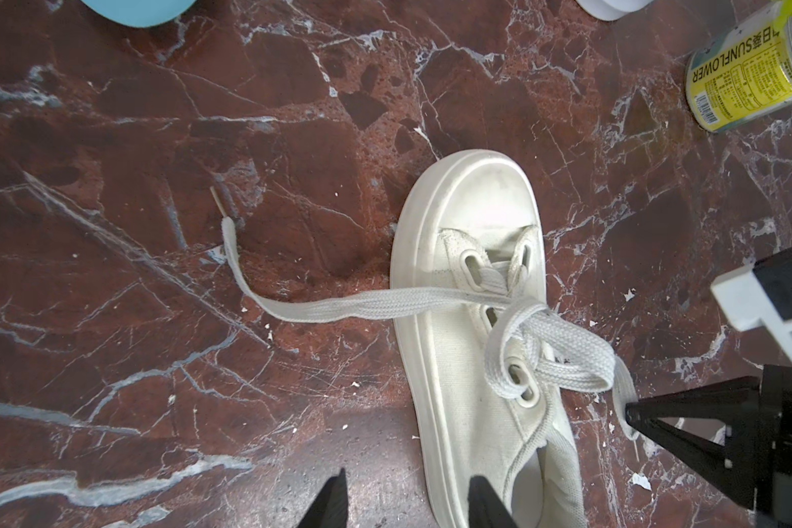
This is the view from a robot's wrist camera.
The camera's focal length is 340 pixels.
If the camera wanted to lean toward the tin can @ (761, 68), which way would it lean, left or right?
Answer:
Right.
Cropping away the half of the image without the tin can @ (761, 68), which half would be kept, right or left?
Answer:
Right.
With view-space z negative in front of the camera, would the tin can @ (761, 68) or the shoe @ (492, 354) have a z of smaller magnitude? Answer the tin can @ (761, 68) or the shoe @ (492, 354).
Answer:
The shoe.
